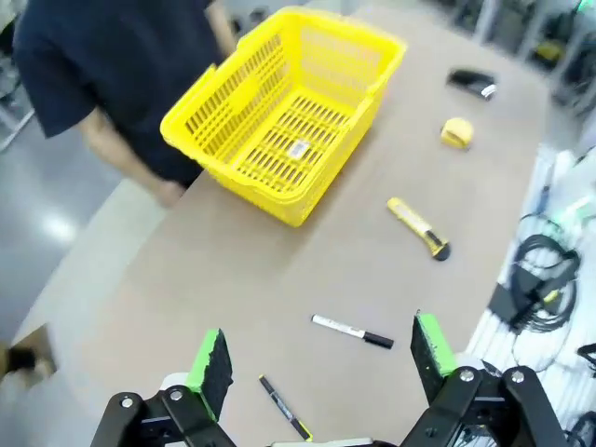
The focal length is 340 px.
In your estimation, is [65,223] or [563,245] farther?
[65,223]

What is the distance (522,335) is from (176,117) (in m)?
0.81

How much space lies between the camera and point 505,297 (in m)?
0.63

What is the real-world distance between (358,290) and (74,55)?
2.120 ft

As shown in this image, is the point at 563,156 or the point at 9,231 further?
the point at 9,231

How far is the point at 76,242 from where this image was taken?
1.65 m

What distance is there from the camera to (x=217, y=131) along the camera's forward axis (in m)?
0.57

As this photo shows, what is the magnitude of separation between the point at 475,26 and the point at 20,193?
142.49 inches

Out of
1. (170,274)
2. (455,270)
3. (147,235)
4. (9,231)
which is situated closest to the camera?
(455,270)

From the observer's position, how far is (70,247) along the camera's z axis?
5.427 ft

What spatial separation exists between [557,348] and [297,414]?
2.022 ft

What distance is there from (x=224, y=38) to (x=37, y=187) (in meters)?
2.03

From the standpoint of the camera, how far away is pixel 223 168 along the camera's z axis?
0.43 m

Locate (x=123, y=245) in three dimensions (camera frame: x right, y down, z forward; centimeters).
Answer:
(-91.0, 9.6, 160.9)

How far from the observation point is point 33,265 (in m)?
1.63

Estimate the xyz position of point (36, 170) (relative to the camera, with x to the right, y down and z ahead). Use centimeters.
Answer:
(-194.0, -42.0, 195.9)

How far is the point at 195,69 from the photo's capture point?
651 millimetres

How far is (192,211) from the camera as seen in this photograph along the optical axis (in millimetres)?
625

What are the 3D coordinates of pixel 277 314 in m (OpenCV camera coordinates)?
(-0.032, 0.142, 0.539)

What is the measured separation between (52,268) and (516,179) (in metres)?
2.17

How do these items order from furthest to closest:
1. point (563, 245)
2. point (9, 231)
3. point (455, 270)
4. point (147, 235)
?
1. point (9, 231)
2. point (147, 235)
3. point (563, 245)
4. point (455, 270)

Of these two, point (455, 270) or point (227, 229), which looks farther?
point (227, 229)

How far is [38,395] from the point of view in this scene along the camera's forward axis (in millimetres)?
1283
